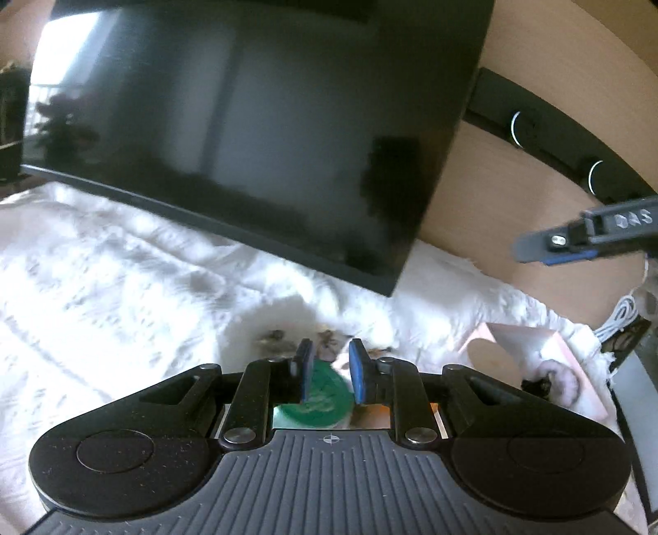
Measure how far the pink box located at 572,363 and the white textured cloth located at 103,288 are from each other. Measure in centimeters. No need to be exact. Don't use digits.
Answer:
Sixty-nine centimetres.
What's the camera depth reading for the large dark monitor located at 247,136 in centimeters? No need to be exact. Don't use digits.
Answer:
Thirty-one centimetres.
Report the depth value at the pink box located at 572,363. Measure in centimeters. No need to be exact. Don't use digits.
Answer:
Thirty-seven centimetres.
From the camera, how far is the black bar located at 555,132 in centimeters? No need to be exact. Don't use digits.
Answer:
Thirty-two centimetres.
